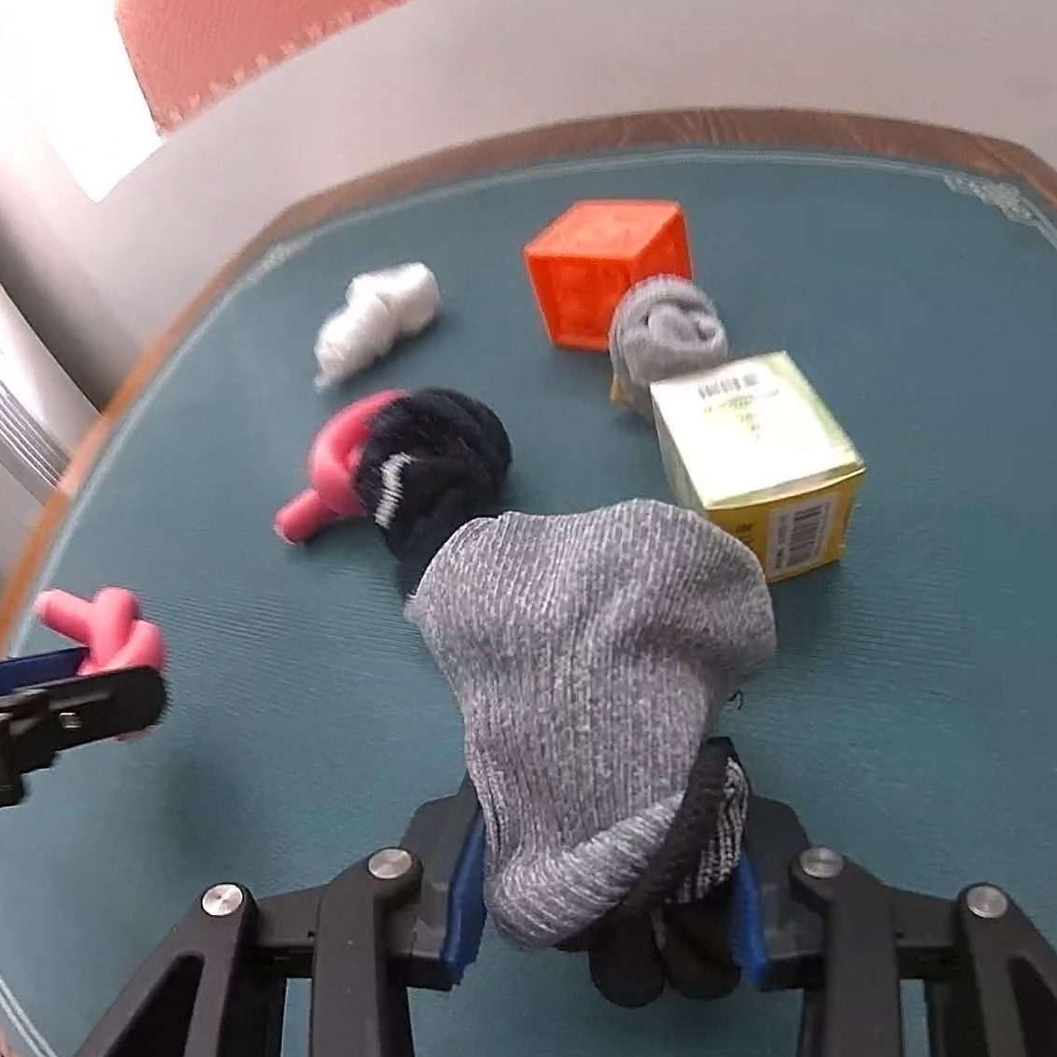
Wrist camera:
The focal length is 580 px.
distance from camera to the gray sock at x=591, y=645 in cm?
roughly 9.7 centimeters

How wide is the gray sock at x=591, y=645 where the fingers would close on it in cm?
roughly 5.8 centimeters

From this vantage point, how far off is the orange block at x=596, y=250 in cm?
roughly 20.0 centimeters

